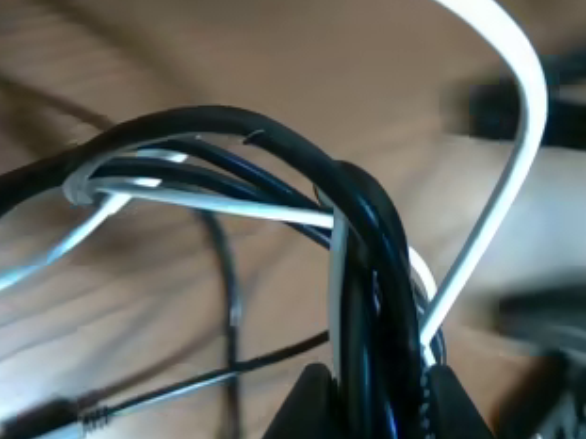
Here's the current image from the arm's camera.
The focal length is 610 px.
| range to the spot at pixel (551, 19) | 432 millimeters |
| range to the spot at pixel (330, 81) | 293 millimeters |
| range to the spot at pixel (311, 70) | 284 millimeters |
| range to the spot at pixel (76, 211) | 221 millimeters |
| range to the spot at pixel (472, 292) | 379 millimeters |
